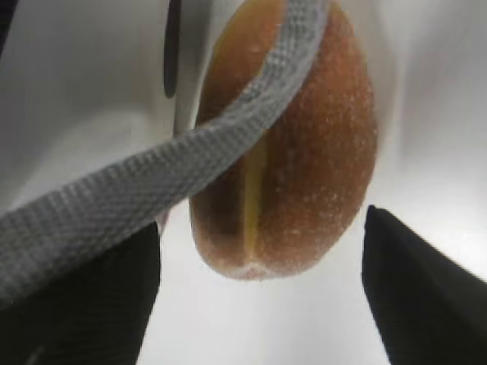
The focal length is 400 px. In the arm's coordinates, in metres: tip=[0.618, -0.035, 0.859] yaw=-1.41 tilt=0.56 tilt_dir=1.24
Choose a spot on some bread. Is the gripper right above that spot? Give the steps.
Bread: at (311, 135)
Where the gripper would land: (285, 219)
Offset right in the image ≈ 0.007 m
Offset up in the image ≈ 0.028 m
Image right, in the arm's axes = (cos(yaw), sin(yaw)) = (cos(-1.41), sin(-1.41)) = (0.160, -0.987)
Image up, in the arm's axes = (-sin(yaw), cos(yaw)) = (0.987, 0.160)
Move = offset right * image right + offset up * image up = 0.007 * (0.160, -0.987) + 0.028 * (0.987, 0.160) = (0.029, -0.002) m
Target = tip + move = (0.618, -0.035) + (0.029, -0.002) = (0.647, -0.037) m
Distance to move = sqrt(0.029^2 + (-0.002)^2) = 0.029 m
Lined up (within 0.02 m)? 0.029 >= 0.02, so no
